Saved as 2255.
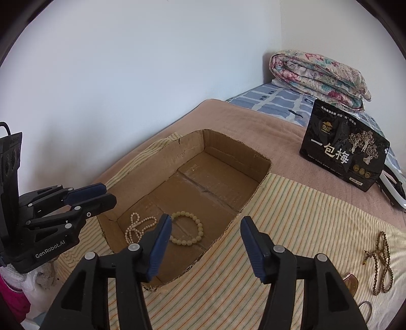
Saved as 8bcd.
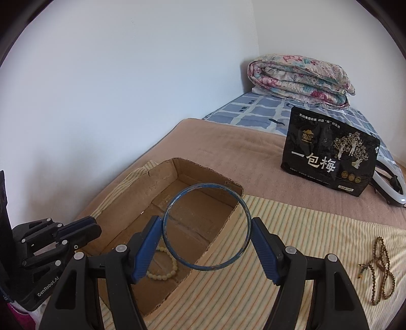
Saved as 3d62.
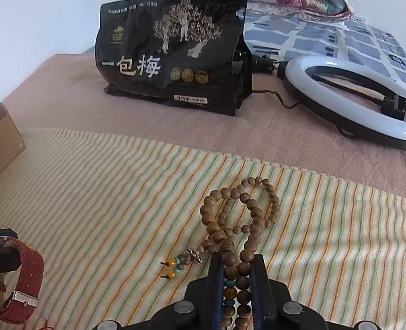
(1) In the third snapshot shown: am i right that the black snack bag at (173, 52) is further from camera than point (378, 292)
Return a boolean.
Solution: true
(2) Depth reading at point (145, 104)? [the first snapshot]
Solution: Estimated at 382 mm.
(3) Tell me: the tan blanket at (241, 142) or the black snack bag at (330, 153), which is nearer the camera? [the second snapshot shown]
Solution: The black snack bag is nearer the lens.
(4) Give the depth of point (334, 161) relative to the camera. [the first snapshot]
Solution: Approximately 271 mm.
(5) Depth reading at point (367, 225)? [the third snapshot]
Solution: Maybe 173 mm.
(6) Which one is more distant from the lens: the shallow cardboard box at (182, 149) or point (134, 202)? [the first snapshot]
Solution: The shallow cardboard box at (182, 149) is further.
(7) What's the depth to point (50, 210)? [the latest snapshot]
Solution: Around 219 mm.
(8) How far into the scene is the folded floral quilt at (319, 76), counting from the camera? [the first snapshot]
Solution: 626 mm, roughly.
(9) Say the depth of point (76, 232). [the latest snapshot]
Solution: 198 mm or so.
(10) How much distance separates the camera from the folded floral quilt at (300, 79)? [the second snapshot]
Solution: Close to 697 mm.
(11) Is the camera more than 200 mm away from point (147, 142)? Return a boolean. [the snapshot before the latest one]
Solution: true
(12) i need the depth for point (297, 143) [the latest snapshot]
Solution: Maybe 258 mm.
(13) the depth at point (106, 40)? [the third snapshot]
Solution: Somewhere near 324 mm.
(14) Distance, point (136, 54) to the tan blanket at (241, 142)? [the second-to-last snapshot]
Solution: Best guess: 413 mm.
